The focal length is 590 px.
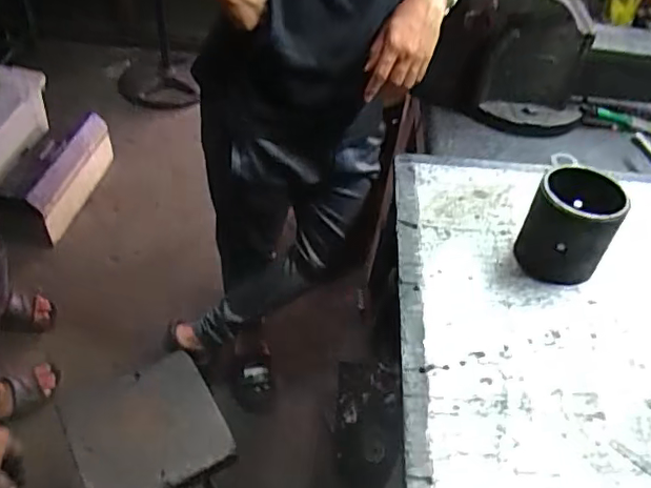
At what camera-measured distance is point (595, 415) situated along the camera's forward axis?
682mm

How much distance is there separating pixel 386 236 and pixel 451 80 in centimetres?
62.0

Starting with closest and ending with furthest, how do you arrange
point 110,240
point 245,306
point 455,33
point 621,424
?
point 621,424, point 455,33, point 245,306, point 110,240

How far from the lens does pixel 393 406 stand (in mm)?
1392

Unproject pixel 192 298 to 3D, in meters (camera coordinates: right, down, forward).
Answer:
(-0.448, 0.183, 1.995)

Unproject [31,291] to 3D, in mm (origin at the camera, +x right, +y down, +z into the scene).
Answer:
(-859, 140, 1713)

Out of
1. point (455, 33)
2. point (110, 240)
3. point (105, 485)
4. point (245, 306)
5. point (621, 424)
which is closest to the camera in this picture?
point (621, 424)

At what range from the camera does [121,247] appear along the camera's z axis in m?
2.02

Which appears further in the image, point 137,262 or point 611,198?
point 137,262

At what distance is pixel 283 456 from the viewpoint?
153.2 cm

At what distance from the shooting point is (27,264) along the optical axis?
6.232 ft

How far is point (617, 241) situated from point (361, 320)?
97.2 centimetres

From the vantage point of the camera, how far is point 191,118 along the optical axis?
7.544ft

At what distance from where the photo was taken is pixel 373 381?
4.715 feet

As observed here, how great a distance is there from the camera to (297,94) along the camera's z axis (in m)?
1.01

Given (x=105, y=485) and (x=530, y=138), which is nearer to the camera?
(x=105, y=485)

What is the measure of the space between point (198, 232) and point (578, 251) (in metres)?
1.66

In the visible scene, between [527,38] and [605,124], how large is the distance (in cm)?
26.1

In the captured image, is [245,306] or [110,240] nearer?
[245,306]

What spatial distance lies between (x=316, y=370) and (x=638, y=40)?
1.14m

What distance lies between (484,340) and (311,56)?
1.691 ft

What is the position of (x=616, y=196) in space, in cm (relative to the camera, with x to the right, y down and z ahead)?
(40.8, -6.7, 83.8)

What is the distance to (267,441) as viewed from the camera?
61.97 inches
